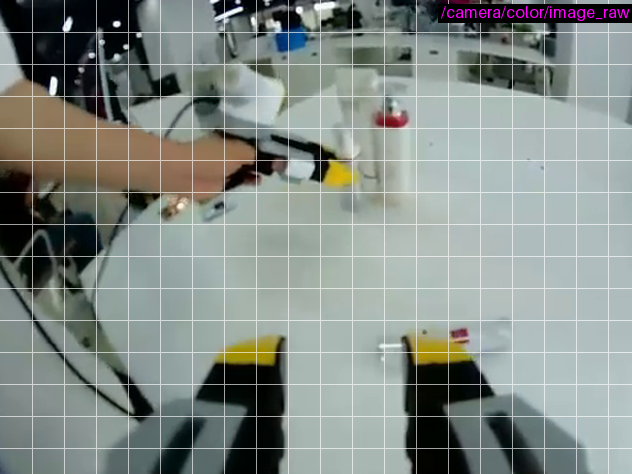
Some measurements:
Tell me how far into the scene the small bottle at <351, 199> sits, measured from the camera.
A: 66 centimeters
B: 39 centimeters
B
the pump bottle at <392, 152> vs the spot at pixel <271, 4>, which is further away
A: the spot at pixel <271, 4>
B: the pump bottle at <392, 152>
A
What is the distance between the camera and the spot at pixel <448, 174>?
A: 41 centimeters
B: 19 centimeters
A
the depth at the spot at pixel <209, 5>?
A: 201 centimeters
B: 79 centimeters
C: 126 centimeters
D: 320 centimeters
D
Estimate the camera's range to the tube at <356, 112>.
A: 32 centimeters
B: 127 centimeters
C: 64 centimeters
A
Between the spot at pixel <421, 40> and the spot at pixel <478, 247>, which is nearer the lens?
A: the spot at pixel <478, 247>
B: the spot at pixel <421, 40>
A
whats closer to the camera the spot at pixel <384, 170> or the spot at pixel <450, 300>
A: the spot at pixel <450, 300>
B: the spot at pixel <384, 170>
A
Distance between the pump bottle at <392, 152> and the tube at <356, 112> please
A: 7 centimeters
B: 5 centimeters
A
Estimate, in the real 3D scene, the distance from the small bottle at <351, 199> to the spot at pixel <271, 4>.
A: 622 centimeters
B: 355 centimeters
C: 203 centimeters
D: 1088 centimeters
A
